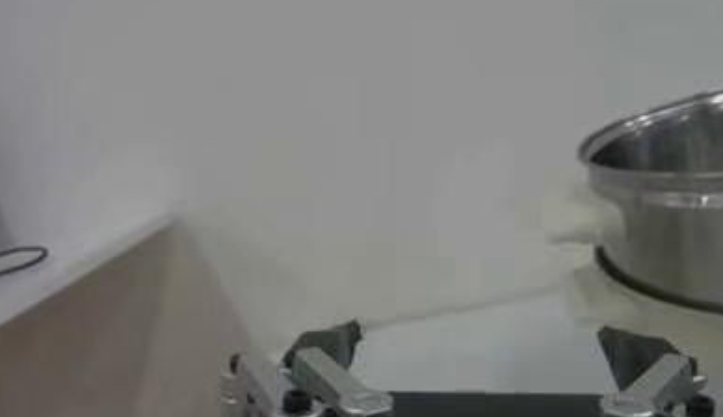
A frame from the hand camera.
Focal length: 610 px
Q: From where this photo was taken, how far away is the surface at column 15, row 280? (Unit: mm)
A: It's roughly 617 mm from the lens.
Q: From where this photo was taken, how far away is the surface at column 170, row 28? (Unit: mm)
A: It's roughly 756 mm from the lens.
Q: From where this photo was taken, how far away is the surface at column 556, row 356? (Unit: mm)
A: It's roughly 587 mm from the lens.
Q: From where this photo was taken, how far away is the surface at column 36, row 0? (Unit: mm)
A: It's roughly 787 mm from the lens.
Q: From where this photo was taken, how far away is the surface at column 381, row 140? (Unit: mm)
A: It's roughly 729 mm from the lens.
Q: From where this photo was taken, how far away is the surface at column 8, row 343? (Unit: mm)
A: It's roughly 916 mm from the lens.
Q: Can you tell how far the surface at column 225, row 309 is from the camera? (Unit: mm)
A: It's about 832 mm away.
Q: So how far is the surface at column 8, row 343 from the surface at column 381, row 140? (Unit: mm)
A: The distance is about 592 mm.
